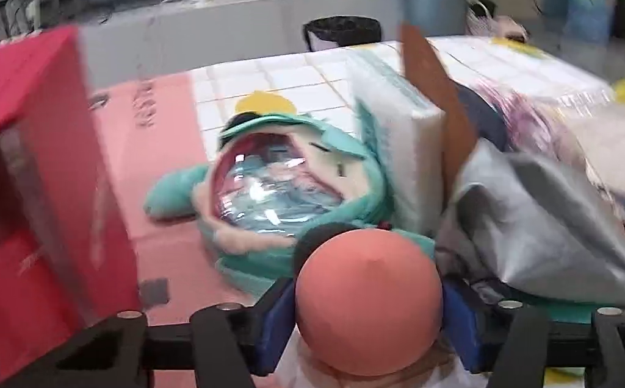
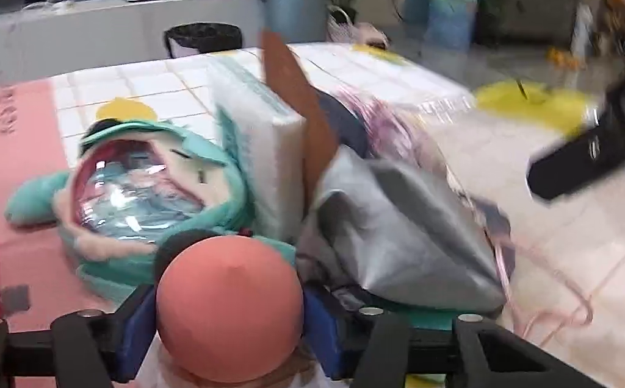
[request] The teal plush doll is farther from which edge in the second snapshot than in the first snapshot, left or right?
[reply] right
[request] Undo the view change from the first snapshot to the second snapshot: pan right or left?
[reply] left
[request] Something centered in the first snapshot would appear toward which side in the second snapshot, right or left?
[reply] left
